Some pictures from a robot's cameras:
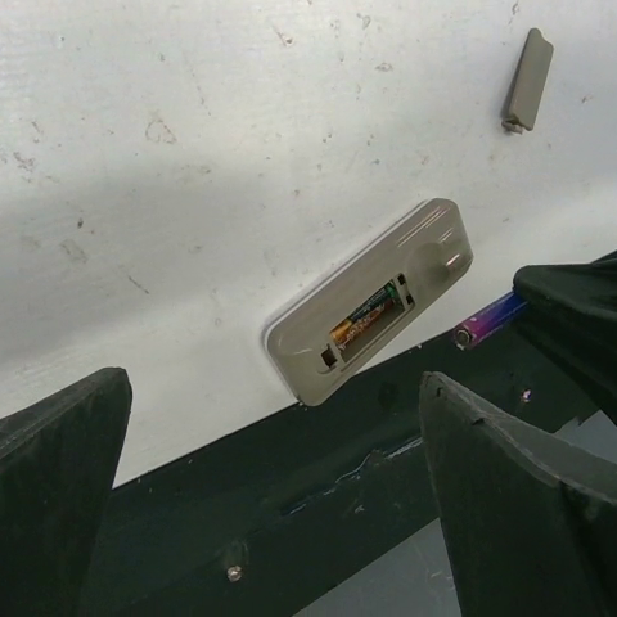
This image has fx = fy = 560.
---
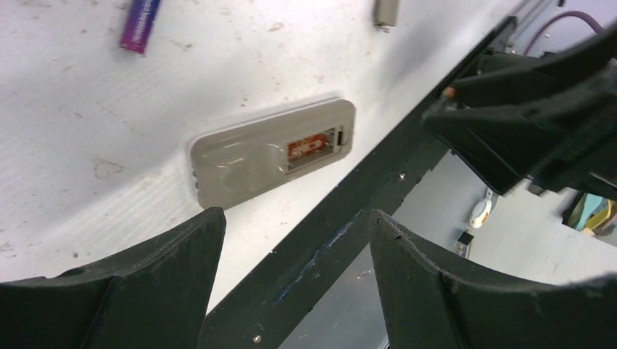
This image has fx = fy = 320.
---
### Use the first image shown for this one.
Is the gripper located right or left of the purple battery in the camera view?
left

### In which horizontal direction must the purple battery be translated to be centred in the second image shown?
right

